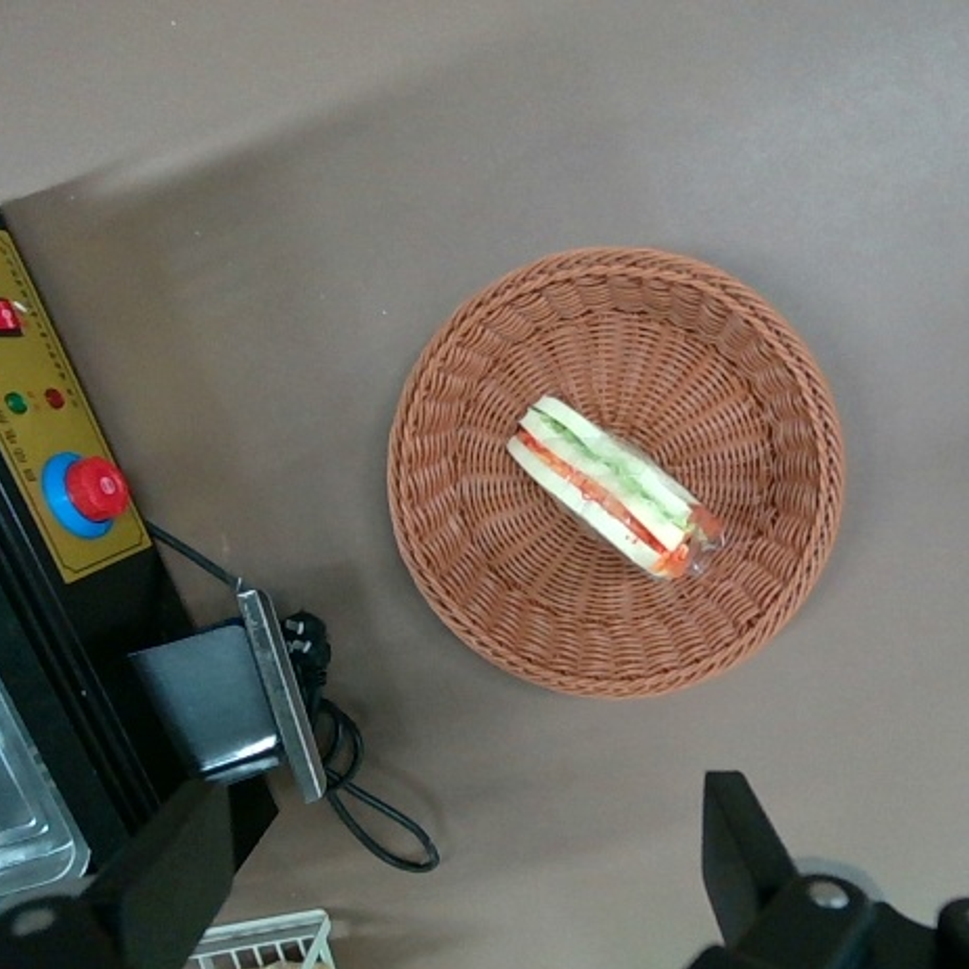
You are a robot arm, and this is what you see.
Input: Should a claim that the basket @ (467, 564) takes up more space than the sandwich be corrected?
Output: No.
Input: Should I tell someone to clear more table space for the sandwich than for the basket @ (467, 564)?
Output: No.
